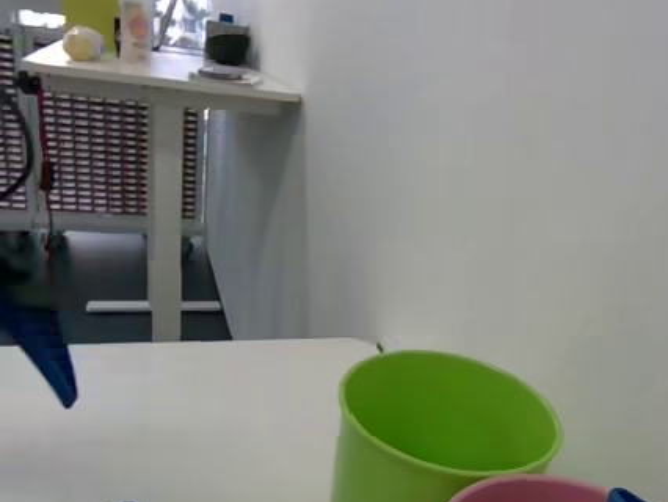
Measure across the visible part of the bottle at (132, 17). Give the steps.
Physical span ≈ 7.5 cm
Opposite edges: (121, 17), (152, 17)
Apparent span = 152 - 121 = 31 px
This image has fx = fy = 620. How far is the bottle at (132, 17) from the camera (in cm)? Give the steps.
Distance = focal length × physical span / apparent span = 620 × 7.5 / 31 = 150.0 cm
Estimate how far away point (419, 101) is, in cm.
87.0
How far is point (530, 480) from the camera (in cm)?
38.6
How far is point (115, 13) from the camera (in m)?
1.66
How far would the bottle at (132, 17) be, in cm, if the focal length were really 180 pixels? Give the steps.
Distance = focal length × physical span / apparent span = 180 × 7.5 / 31 = 43.5 cm
